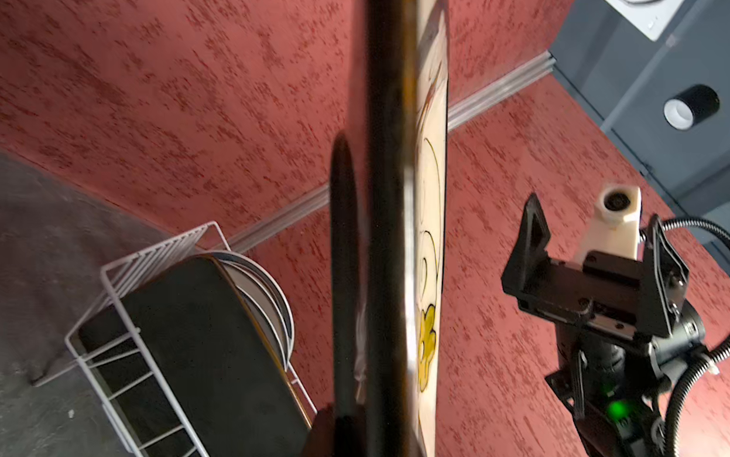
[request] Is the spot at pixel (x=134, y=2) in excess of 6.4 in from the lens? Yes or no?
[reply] Yes
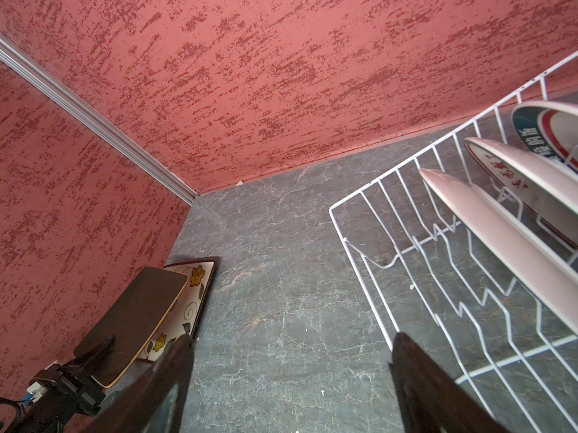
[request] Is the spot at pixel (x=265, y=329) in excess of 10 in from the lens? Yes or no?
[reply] Yes
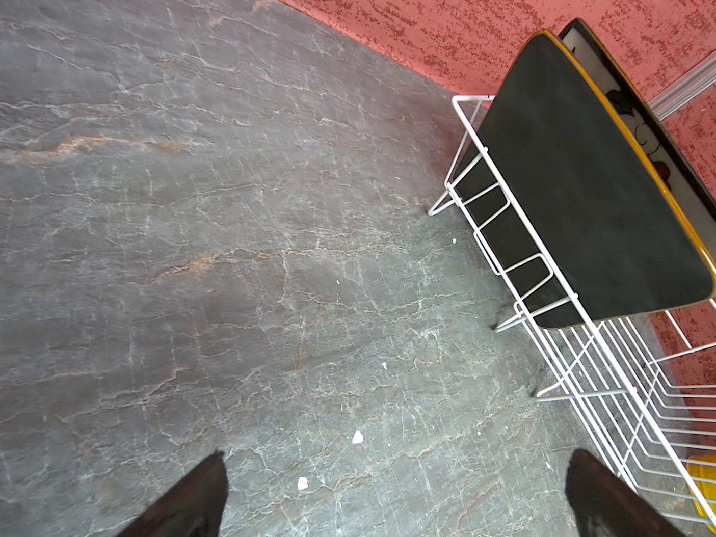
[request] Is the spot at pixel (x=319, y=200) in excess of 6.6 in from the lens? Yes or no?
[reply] Yes
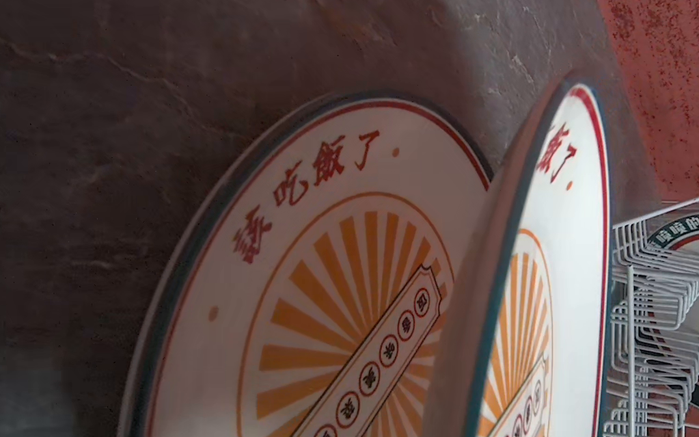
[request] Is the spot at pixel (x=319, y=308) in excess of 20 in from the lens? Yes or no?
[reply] No
